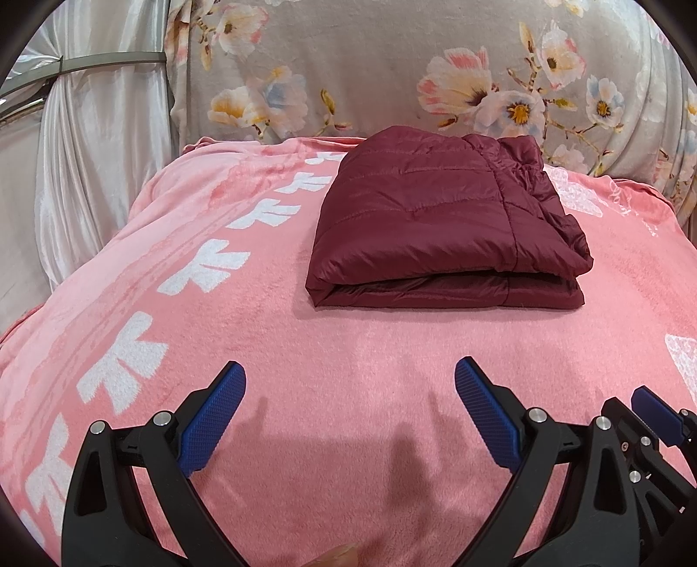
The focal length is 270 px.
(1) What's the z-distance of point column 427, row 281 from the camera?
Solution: I'd say 0.193 meters.
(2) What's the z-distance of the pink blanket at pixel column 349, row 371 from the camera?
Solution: I'd say 0.164 meters.
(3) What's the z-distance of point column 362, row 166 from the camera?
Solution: I'd say 0.254 meters.
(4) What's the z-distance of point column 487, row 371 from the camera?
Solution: I'd say 0.151 meters.
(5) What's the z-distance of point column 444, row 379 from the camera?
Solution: I'd say 0.151 meters.
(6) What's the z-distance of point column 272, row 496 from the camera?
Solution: I'd say 0.100 meters.
